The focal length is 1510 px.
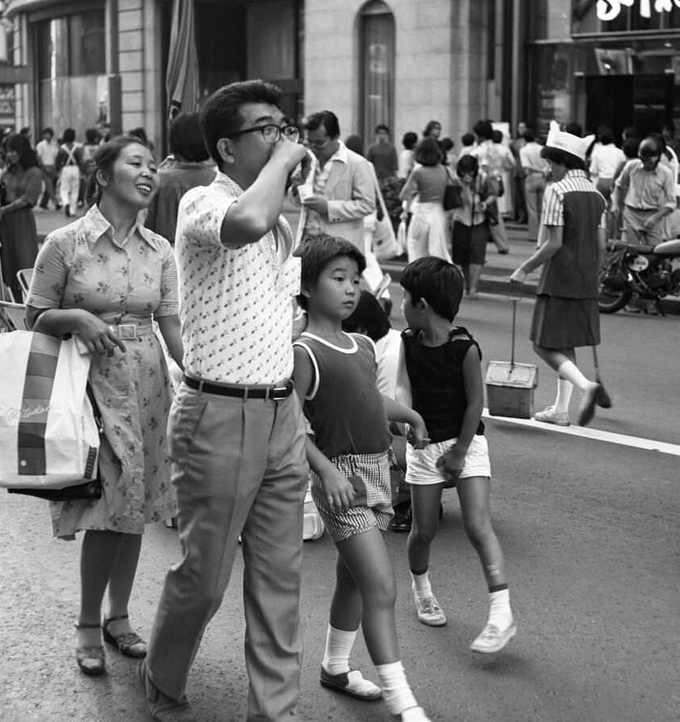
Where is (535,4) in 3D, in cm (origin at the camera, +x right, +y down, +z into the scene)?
(331, -605, 2551)

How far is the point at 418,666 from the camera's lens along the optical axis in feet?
16.5

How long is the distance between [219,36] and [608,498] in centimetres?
2814

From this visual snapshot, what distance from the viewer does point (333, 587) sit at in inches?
235

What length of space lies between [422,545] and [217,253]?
5.63 feet

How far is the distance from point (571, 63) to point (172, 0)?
468 inches

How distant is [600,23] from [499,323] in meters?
11.6

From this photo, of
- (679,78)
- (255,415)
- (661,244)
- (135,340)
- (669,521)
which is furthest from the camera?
(679,78)

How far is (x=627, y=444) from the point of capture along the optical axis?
8683mm

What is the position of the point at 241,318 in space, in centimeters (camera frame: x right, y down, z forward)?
(-26, -11, 404)

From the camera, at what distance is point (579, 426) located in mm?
9220

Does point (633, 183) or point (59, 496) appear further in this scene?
point (633, 183)

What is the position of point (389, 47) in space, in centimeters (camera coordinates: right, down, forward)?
(90, -574, 2764)

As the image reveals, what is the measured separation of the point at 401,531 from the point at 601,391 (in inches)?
96.0

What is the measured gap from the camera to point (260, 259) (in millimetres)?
4065

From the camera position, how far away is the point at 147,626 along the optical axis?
5.52 m

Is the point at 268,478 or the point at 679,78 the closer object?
the point at 268,478

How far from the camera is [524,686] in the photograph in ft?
15.9

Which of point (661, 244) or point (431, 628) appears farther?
point (661, 244)

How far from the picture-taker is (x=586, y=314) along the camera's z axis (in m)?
9.13

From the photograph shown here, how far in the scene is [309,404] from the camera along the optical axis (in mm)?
4515

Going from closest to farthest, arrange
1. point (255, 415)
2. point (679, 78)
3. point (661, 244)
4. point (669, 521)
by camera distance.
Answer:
1. point (255, 415)
2. point (669, 521)
3. point (661, 244)
4. point (679, 78)

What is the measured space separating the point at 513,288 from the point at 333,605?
5.06 meters
